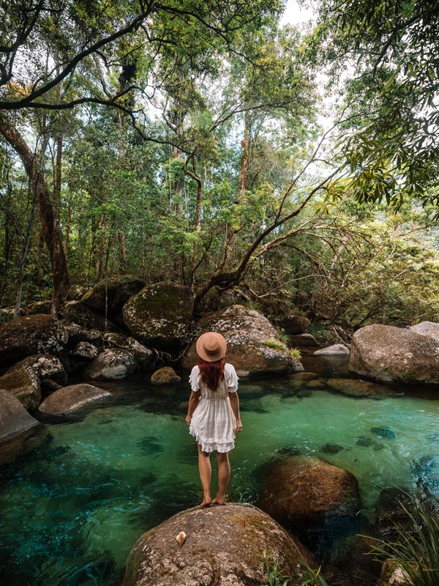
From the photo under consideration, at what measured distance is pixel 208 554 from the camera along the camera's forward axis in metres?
2.19

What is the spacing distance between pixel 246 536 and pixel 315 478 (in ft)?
6.50

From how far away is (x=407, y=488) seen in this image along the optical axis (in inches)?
163

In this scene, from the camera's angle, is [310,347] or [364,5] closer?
[364,5]

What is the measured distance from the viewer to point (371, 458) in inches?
195

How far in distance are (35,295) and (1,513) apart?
11.4 m

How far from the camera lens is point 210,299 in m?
13.1

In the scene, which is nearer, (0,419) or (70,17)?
(0,419)

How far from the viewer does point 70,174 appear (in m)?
10.7

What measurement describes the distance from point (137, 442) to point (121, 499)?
1.69 m

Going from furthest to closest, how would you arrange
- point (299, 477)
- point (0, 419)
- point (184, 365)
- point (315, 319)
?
point (315, 319), point (184, 365), point (0, 419), point (299, 477)

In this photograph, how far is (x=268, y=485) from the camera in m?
4.15

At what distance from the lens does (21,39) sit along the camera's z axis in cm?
571

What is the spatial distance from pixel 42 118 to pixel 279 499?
1111 cm

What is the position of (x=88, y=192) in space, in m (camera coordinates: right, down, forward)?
(-4.73, -3.62, 11.12)

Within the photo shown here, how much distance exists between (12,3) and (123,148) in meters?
6.15

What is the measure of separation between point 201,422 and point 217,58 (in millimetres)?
11771

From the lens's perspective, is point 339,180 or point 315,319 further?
point 315,319

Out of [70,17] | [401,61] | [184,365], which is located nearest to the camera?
[401,61]

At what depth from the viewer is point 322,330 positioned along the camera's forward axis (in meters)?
16.7

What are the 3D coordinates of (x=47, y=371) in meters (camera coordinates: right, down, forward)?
(-4.35, 1.97, 7.80)

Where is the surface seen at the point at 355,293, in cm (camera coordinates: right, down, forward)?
(578, 2, 1309)

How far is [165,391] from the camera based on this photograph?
8.39 m
